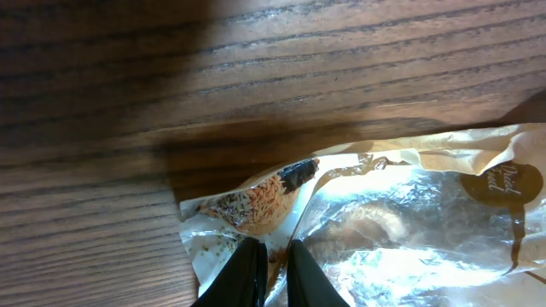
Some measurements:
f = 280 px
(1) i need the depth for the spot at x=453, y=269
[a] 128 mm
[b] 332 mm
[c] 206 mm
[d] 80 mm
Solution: [a]
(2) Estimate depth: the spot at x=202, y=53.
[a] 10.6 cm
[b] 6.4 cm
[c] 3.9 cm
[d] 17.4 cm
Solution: [b]
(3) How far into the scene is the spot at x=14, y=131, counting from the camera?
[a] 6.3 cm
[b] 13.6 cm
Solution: [a]
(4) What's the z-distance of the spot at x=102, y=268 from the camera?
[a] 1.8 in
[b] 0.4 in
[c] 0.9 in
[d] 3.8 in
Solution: [d]
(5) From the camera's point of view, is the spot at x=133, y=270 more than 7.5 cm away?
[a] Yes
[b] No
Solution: [a]
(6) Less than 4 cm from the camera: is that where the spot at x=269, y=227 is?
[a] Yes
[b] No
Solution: [b]
